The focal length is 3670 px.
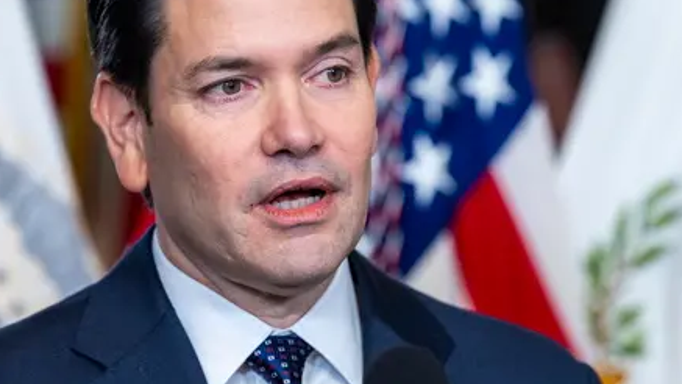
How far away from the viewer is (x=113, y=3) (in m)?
4.40

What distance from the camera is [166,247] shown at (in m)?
4.46

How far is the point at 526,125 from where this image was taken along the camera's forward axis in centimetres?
762

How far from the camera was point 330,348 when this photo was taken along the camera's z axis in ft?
14.4

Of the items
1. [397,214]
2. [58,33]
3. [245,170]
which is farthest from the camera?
[58,33]

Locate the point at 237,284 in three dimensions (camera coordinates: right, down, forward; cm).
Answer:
(-12, 11, 432)

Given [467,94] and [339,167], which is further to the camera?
[467,94]

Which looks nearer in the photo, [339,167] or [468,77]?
[339,167]

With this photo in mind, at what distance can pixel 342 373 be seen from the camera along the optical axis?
14.4 feet

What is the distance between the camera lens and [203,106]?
4.15 metres

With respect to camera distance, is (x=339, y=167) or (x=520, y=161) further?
(x=520, y=161)

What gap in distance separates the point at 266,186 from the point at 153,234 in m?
0.53

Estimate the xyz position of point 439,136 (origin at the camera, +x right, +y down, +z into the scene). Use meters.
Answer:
(0.20, -0.11, 7.53)

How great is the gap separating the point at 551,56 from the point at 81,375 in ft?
20.0

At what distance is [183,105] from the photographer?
4.19m

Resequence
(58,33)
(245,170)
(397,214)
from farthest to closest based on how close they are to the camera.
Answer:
(58,33) → (397,214) → (245,170)

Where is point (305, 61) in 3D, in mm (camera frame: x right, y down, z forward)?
(-40, -147, 4137)

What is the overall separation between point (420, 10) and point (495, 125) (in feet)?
0.94

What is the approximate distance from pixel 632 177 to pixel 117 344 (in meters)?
3.28

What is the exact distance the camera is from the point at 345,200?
4153 mm

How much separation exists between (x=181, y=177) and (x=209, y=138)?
0.11 meters

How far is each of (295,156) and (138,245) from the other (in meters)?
0.56

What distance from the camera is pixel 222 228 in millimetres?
4162
